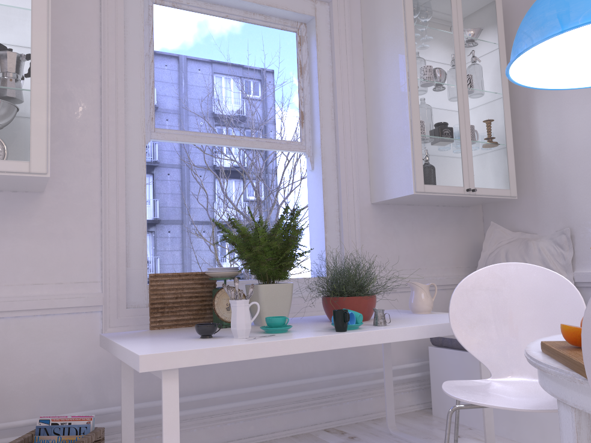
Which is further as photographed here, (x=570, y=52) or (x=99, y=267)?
(x=99, y=267)

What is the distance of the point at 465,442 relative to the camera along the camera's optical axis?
2.54 metres

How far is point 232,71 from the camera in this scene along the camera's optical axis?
3041 millimetres

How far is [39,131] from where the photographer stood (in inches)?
79.6

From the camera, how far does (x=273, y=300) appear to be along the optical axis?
86.9 inches

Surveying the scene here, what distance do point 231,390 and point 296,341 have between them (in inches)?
40.3

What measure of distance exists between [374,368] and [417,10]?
6.80ft

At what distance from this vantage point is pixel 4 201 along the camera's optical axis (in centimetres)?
229

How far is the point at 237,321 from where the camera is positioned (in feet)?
5.97

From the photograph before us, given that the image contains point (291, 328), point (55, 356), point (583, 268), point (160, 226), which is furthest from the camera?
point (160, 226)

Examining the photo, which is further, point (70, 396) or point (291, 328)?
point (70, 396)

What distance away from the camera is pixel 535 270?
1.88 meters

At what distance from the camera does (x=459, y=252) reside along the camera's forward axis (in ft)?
11.6

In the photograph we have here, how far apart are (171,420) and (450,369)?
1812mm

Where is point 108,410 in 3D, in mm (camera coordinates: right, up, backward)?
(-824, -834, -2344)

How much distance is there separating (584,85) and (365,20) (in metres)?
1.79

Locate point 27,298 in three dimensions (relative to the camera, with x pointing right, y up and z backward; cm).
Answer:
(-115, -33, -228)

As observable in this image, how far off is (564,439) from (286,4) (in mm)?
2727

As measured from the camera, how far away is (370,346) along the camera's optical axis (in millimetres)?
3119

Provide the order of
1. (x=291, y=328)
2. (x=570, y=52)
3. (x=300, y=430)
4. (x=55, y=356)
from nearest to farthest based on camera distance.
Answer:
(x=570, y=52) < (x=291, y=328) < (x=55, y=356) < (x=300, y=430)

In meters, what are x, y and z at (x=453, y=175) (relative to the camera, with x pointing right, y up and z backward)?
(0.90, 0.26, -3.03)

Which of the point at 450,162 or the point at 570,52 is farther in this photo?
the point at 450,162

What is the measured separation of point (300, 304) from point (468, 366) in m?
0.94
